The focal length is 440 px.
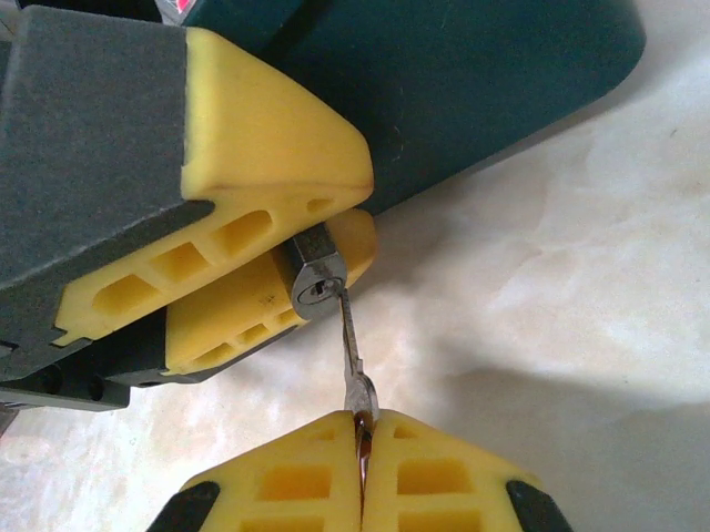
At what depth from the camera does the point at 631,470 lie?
2.94 inches

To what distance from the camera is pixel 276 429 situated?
0.147 metres

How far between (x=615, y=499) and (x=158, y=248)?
0.287 feet

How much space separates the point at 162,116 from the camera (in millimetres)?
69

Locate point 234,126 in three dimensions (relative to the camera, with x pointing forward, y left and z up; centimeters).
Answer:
(7.0, 1.9, 2.3)

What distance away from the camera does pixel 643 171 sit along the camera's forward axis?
3.77 inches

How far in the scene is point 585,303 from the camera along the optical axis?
3.65 inches

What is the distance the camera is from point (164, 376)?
0.110m

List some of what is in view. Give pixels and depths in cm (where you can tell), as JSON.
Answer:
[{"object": "padlock", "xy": [318, 279], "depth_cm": 9.4}, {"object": "blue painted tin", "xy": [500, 89], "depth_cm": 9.8}, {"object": "key", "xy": [350, 349]}, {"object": "pale marbled table", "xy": [577, 276], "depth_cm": 9.6}]

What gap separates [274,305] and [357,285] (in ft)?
0.161

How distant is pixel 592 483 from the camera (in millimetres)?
78

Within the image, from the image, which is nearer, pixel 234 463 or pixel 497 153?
pixel 234 463

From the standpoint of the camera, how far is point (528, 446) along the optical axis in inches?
3.47

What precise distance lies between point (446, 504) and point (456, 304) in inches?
2.50

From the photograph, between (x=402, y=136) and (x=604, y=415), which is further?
(x=402, y=136)

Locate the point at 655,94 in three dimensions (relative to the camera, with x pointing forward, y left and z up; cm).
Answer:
(10.2, -7.1, 4.2)

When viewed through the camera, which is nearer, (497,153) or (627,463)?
(627,463)
